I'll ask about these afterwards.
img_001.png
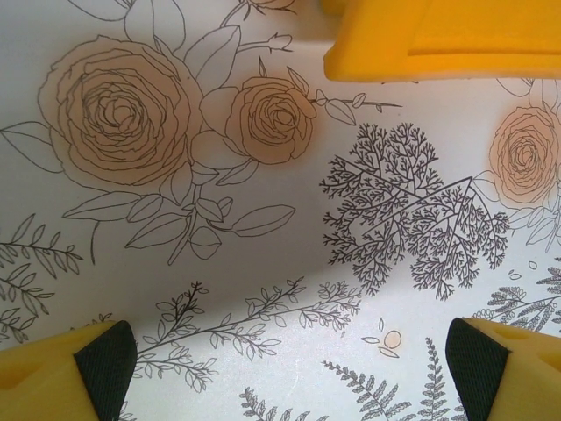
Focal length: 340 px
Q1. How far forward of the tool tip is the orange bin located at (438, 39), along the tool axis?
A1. 0.7 inches.

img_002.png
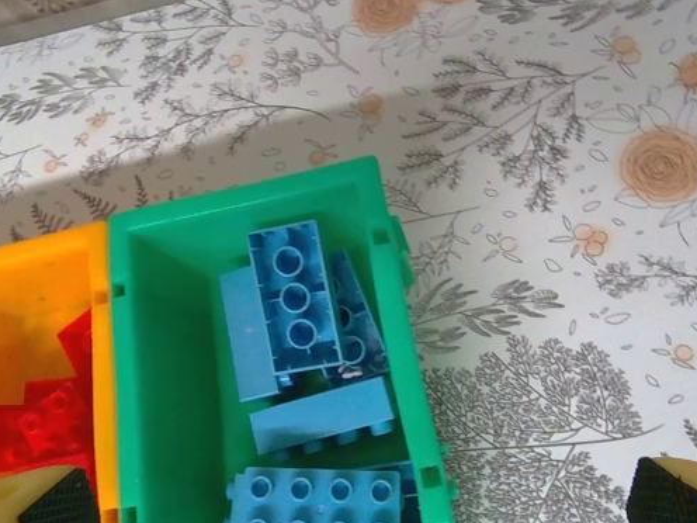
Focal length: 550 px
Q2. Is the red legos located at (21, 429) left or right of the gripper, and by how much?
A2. Left by 6.2 inches.

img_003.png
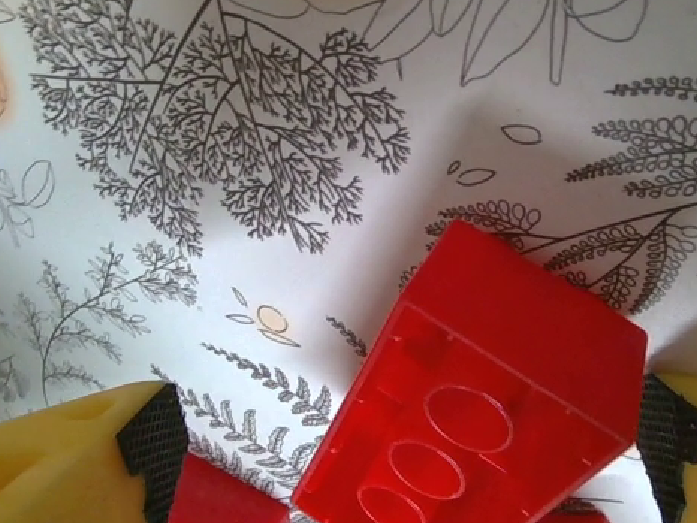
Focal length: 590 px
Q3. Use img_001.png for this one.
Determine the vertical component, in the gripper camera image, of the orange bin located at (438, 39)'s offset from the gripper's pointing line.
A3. Up by 2.9 inches.

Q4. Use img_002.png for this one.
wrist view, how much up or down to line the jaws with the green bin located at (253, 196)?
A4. Up by 0.3 inches.

